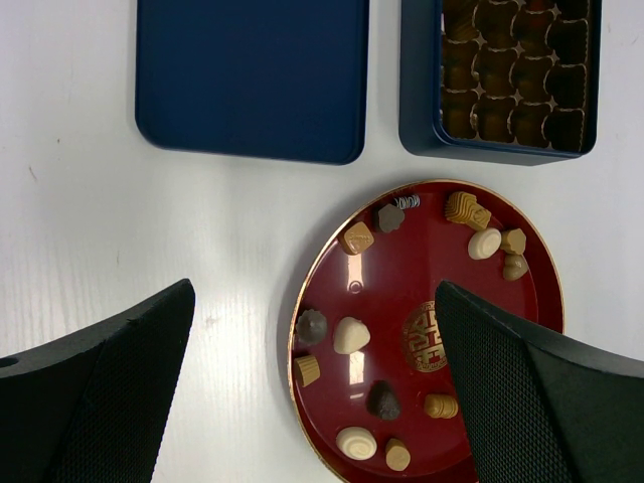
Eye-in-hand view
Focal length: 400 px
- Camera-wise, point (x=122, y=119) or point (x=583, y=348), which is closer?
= point (x=583, y=348)
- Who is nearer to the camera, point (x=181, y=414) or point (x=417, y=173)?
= point (x=181, y=414)
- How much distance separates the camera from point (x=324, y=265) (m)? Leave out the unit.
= 0.348
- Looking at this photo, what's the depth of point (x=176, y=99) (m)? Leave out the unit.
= 0.309
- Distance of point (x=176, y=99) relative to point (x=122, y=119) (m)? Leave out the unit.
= 0.043
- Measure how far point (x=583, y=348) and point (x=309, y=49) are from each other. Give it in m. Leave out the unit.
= 0.328
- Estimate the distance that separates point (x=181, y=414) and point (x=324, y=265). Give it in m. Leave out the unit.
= 0.169
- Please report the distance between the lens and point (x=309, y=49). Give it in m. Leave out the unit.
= 0.342
